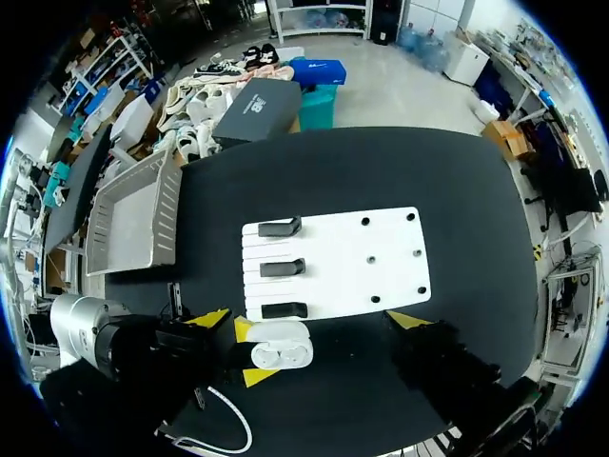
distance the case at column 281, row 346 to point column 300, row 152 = 329 millimetres.
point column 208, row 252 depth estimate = 329 millimetres.
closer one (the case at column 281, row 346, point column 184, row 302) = The case at column 281, row 346.
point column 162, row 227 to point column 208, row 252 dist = 106 millimetres.
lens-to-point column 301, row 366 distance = 130 millimetres.
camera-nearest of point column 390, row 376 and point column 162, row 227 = Point column 390, row 376.
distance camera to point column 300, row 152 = 356 millimetres.
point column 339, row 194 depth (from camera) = 330 millimetres.
